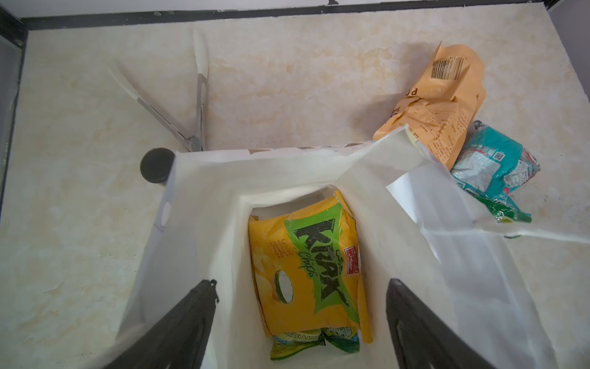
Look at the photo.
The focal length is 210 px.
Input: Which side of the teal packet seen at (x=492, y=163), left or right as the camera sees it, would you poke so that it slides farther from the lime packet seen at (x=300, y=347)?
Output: left
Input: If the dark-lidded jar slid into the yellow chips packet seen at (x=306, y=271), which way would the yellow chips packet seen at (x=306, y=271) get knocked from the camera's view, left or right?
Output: right
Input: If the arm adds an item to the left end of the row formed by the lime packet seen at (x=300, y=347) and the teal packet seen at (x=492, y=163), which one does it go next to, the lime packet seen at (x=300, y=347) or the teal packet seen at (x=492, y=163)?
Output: the lime packet
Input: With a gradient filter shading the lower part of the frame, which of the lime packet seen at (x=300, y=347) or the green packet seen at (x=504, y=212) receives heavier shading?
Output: the lime packet
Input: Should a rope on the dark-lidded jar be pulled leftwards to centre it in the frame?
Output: no
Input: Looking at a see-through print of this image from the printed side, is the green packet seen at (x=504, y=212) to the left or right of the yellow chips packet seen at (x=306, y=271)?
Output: right
